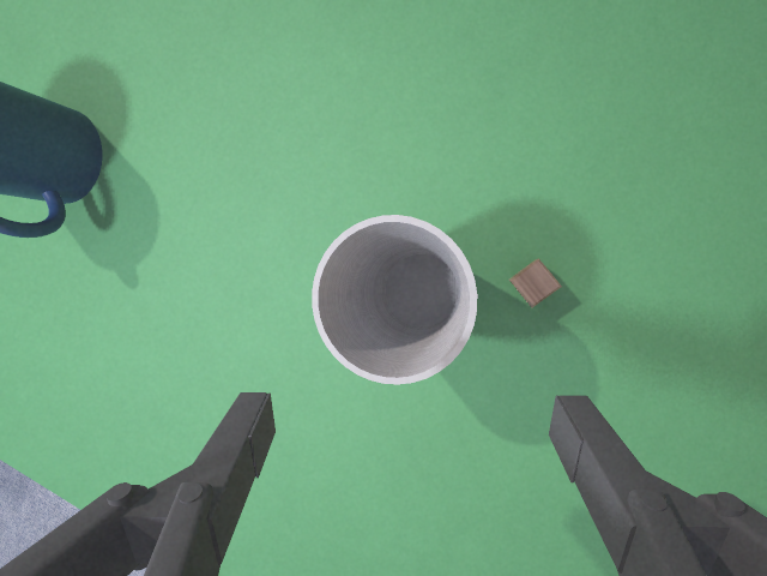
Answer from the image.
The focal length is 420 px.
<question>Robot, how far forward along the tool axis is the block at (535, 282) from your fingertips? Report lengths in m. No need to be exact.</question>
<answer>Approximately 0.12 m</answer>
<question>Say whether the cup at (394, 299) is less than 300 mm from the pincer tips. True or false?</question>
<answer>True</answer>
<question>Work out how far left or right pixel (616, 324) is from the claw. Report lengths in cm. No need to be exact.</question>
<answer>12 cm right</answer>
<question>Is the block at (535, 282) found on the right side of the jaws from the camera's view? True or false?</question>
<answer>True</answer>
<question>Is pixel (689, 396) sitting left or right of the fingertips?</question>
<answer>Right</answer>
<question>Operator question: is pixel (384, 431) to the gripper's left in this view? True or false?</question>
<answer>True</answer>
